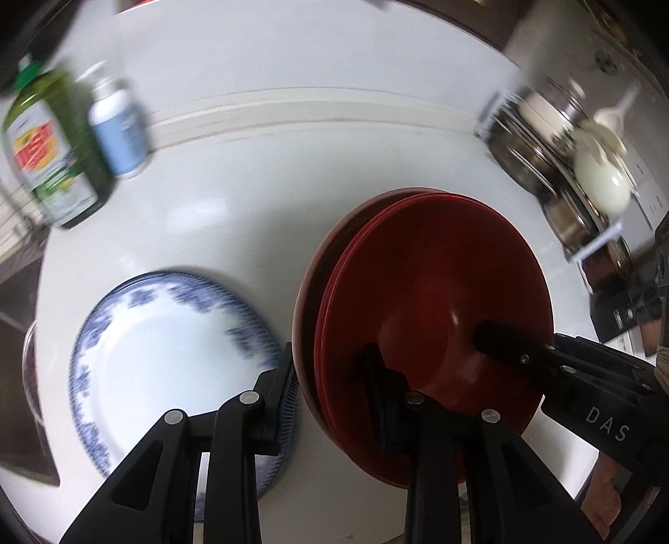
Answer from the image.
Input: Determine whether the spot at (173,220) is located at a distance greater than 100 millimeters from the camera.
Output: Yes.
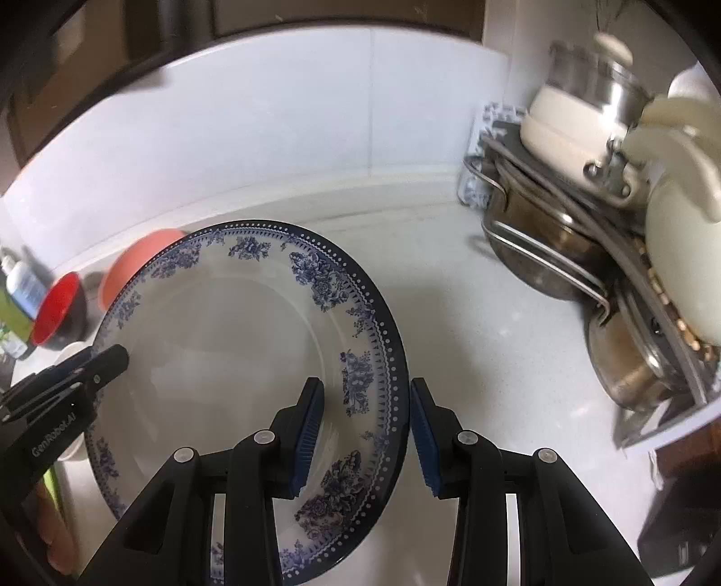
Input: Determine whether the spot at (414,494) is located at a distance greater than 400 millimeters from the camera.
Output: No.
